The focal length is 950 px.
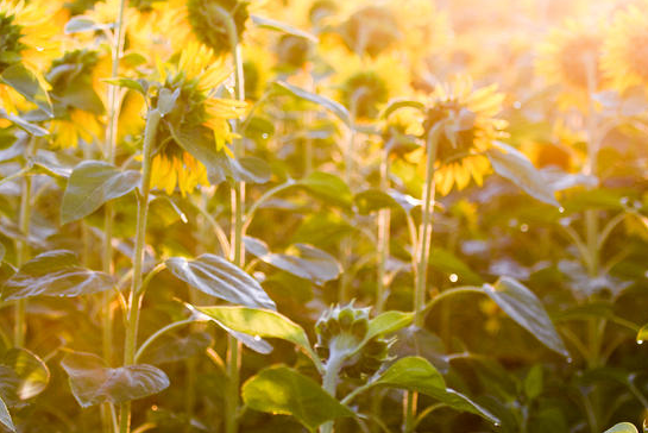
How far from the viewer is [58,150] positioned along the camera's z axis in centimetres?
209

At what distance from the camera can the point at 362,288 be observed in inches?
106

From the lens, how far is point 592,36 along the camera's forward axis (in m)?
2.59

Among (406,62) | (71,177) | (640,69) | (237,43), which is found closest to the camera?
(71,177)

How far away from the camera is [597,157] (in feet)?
9.39

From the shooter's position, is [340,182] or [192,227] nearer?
[340,182]

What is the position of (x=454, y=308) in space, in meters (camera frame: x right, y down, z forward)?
(0.40, 0.28, 2.97)

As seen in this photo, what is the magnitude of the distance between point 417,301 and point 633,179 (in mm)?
1291

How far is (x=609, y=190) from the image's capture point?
2.15 m

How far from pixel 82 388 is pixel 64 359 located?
4.9 inches

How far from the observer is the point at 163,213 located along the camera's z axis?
1.84 metres

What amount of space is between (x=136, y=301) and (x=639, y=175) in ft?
5.97

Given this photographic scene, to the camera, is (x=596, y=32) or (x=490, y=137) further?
(x=596, y=32)

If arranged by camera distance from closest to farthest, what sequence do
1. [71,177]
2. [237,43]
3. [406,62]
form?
1. [71,177]
2. [237,43]
3. [406,62]

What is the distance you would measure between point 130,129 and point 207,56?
0.44m

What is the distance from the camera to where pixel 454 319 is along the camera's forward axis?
3.04 metres

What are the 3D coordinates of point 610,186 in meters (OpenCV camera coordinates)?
(0.88, -0.10, 2.98)

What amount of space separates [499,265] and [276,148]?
2.98 feet

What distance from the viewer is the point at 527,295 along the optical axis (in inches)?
71.9

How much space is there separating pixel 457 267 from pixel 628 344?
102 cm

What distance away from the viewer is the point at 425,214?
6.27 ft

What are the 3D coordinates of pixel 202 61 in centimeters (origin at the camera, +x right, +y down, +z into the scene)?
(-20, -26, 158)

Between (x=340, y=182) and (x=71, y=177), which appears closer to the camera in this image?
(x=71, y=177)
